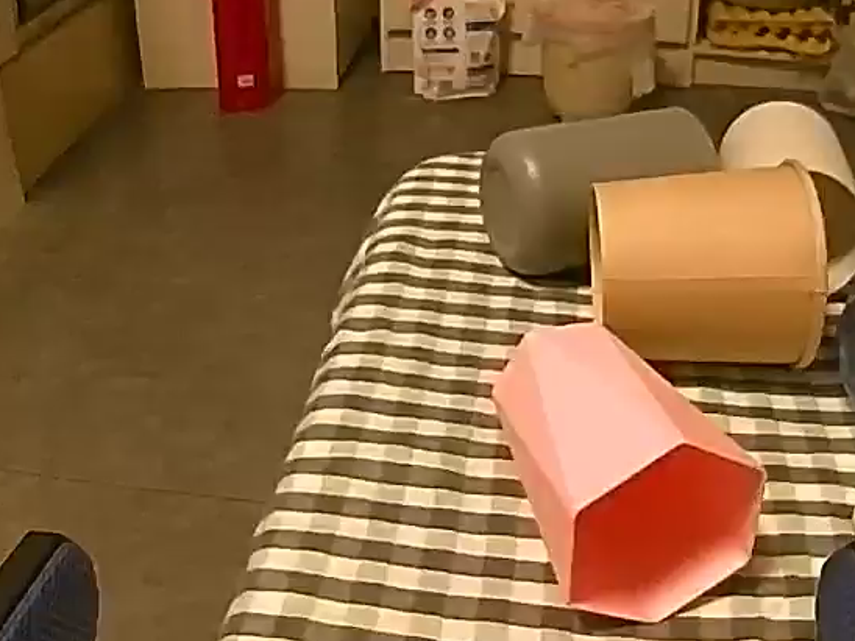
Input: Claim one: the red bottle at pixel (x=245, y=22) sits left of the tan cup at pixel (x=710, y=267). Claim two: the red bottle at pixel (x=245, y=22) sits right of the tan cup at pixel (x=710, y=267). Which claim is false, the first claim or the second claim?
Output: the second claim
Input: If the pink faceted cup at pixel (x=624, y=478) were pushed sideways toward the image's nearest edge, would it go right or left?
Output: right
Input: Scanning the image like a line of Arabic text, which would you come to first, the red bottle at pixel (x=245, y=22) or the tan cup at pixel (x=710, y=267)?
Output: the tan cup
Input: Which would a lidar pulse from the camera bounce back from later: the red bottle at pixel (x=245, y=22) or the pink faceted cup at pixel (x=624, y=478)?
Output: the red bottle
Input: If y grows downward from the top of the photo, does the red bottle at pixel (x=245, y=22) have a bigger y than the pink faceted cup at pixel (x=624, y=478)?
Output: no
